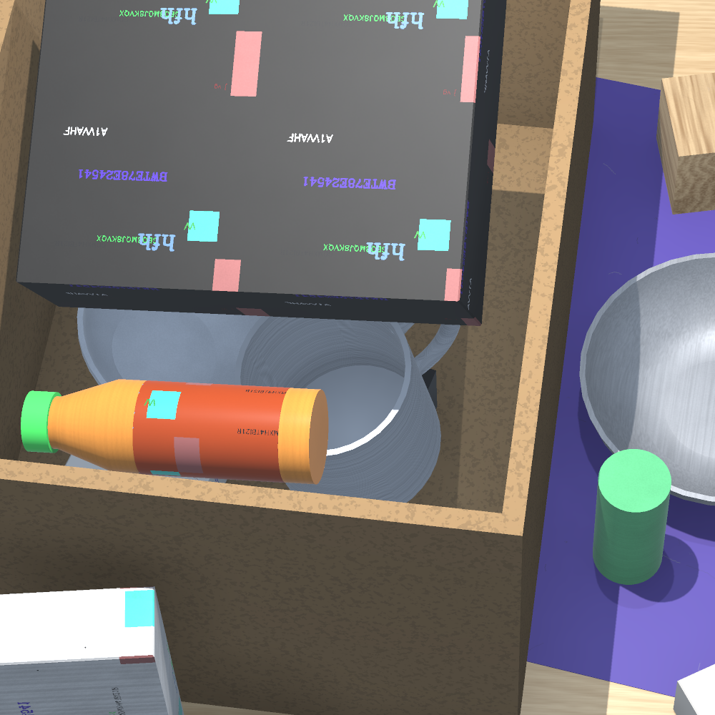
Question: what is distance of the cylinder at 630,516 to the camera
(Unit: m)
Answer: From where the picture was taken, the cylinder at 630,516 is about 1.32 m away.

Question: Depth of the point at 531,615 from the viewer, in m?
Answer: The range from the camera to the point at 531,615 is 1.36 m.

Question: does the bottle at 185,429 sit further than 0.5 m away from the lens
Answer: yes

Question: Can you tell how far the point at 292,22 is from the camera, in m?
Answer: In camera coordinates, the point at 292,22 has a depth of 1.25 m.

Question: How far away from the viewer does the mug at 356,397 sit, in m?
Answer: The range from the camera to the mug at 356,397 is 1.40 m.

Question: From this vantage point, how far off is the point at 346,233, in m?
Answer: The point at 346,233 lies at roughly 1.22 m from the camera.

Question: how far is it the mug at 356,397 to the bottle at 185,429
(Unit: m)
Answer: The bottle at 185,429 lies at a distance from the mug at 356,397 of about 0.17 m.

